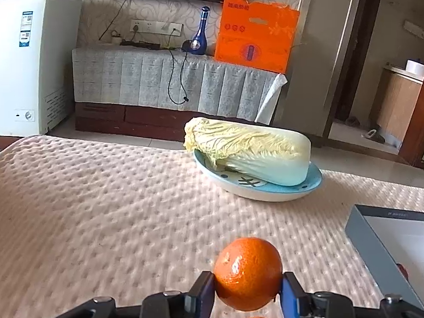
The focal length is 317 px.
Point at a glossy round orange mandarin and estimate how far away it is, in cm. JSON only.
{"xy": [247, 272], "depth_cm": 14.0}
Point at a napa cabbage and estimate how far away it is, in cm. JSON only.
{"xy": [249, 150], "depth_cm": 45.0}
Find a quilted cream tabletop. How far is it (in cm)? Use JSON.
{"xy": [80, 216], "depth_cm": 32.6}
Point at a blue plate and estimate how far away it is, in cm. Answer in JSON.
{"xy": [291, 194], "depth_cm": 42.7}
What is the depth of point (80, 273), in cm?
25.8
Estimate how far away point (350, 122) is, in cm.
340.0
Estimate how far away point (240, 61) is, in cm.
161.0
